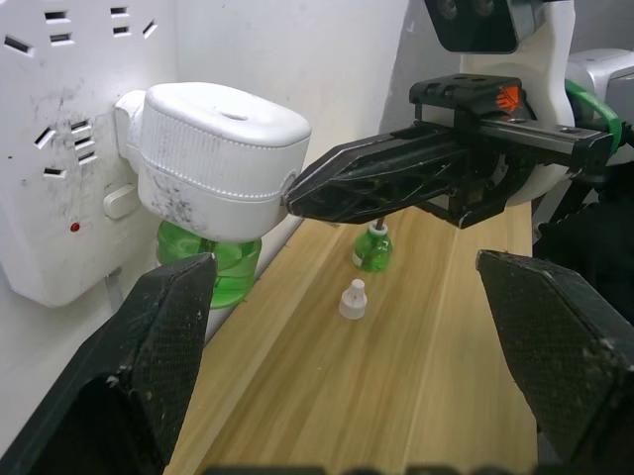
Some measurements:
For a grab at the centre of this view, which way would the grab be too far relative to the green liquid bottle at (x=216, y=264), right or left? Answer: right
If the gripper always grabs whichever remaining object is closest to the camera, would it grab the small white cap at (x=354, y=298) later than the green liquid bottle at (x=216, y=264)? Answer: yes
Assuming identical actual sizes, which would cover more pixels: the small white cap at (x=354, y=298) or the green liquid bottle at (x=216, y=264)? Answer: the green liquid bottle
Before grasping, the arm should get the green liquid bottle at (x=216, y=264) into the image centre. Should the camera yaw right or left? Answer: left
